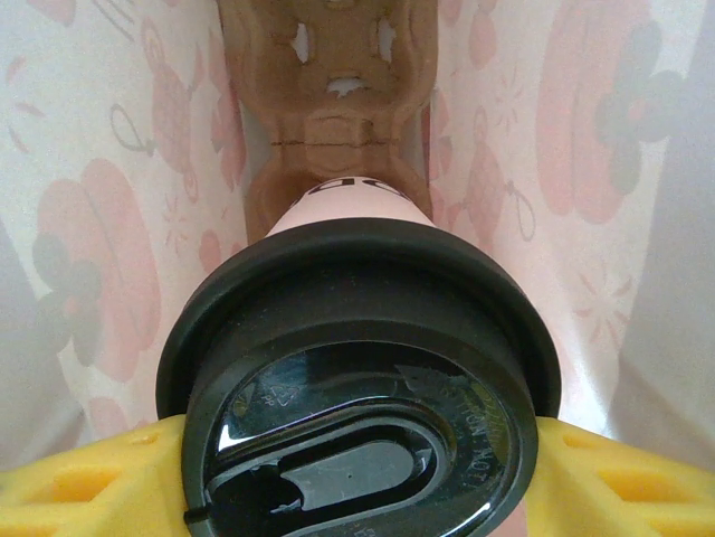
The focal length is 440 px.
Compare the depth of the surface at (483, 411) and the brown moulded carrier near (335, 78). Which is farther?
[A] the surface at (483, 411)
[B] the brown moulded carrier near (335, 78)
B

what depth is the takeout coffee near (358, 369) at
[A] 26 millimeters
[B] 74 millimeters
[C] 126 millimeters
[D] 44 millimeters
B

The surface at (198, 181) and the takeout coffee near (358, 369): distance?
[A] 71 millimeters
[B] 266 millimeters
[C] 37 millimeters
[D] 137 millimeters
D

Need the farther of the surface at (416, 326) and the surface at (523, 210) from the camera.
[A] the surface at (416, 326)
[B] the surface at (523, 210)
B

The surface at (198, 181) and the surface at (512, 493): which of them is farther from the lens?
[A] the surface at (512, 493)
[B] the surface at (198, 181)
B

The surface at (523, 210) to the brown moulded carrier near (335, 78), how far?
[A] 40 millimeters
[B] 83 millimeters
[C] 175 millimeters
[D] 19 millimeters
C

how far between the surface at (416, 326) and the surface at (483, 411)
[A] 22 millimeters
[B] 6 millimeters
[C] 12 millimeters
A

